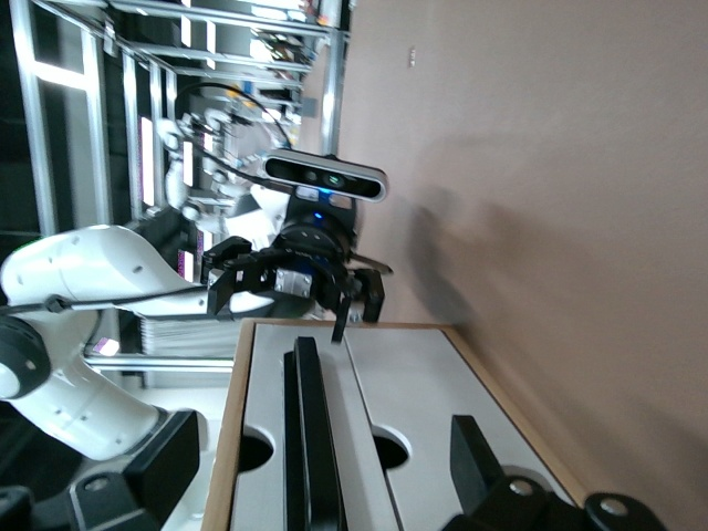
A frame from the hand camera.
**Lining up with the handle @ (x=315, y=443) — what's the left/right and up/down move for the gripper? [millimeters] Format: JSON Count left and up as positive.**
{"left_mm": 9, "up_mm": -33}

**Along the direction of approach, how far does the handle @ (x=315, y=443) lie ahead of the tips? [millimeters] Format: JSON**
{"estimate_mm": 46}

